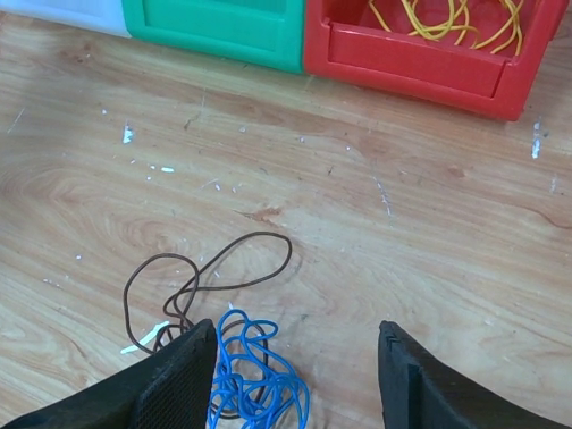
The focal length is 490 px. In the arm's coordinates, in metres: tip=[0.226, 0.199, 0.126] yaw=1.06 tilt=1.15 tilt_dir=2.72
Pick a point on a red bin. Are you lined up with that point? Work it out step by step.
Red bin: at (477, 80)
Going straight down, the gripper lands at: (349, 365)
Offset right in the picture: about 0.071 m
Offset up in the picture: about 0.135 m
Picture right, in the arm's axes = (cos(yaw), sin(yaw)) = (cos(1.06), sin(1.06)) = (0.489, 0.872)
Picture up, in the arm's axes = (-sin(yaw), cos(yaw)) = (-0.872, 0.489)
Move = offset right * picture right + offset up * picture up = 0.071 * (0.489, 0.872) + 0.135 * (-0.872, 0.489) = (-0.083, 0.128) m
Goal = tip + move = (0.226, 0.199) + (-0.083, 0.128) = (0.143, 0.327) m
Length of the move = sqrt((-0.083)^2 + 0.128^2) = 0.153 m
Lined up (within 0.02 m)? 0.153 >= 0.02, so no
